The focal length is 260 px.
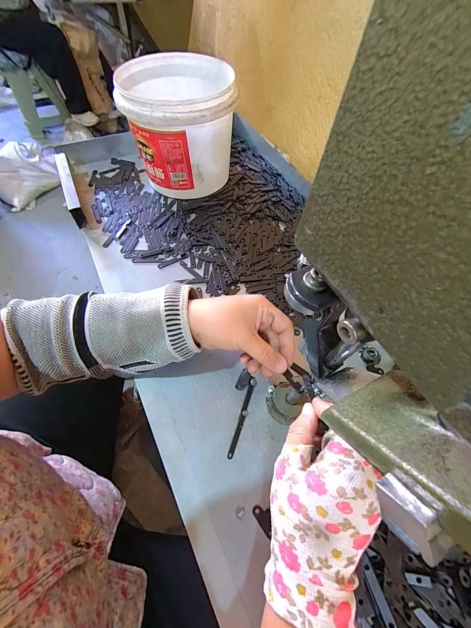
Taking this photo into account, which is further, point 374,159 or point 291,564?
point 291,564

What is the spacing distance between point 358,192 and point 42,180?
2.12 meters

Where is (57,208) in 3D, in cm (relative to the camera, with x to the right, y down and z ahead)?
(-106.8, -63.6, 155.9)

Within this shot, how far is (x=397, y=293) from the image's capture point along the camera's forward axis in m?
0.08

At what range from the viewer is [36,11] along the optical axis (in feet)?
5.21

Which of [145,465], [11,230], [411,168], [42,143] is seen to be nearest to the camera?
[411,168]

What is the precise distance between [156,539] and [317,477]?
38.9 centimetres

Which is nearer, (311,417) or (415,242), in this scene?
(415,242)

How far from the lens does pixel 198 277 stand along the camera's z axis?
1.297 feet

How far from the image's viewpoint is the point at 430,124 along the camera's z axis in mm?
54

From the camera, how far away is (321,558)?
0.16 metres

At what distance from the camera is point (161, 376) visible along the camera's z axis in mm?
318

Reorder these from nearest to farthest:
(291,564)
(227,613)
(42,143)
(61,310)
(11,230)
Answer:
(291,564), (227,613), (61,310), (11,230), (42,143)

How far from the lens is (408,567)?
0.23 metres

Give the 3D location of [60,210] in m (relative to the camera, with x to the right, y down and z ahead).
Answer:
(-1.045, -0.617, 1.552)

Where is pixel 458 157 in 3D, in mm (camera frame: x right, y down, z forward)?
(45, -32, 52)

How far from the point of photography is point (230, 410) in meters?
0.30

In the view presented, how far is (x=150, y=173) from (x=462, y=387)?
526mm

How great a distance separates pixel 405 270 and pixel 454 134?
3.2 centimetres

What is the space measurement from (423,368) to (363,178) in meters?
0.06

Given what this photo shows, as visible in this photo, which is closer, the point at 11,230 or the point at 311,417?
the point at 311,417

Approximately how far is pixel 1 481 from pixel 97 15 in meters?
2.67

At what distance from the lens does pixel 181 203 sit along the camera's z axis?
0.48 metres
